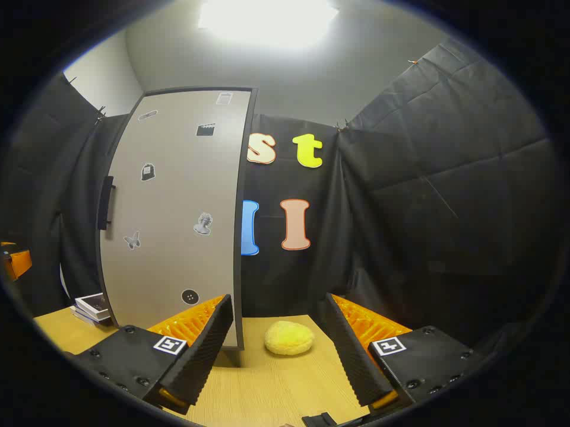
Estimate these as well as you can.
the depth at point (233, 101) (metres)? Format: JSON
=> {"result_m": 0.440}
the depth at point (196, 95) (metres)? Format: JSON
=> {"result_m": 0.417}
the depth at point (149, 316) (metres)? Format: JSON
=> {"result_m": 0.304}
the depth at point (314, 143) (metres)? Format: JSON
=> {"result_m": 1.132}
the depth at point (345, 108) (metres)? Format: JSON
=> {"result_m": 1.209}
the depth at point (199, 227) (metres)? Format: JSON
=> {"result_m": 0.375}
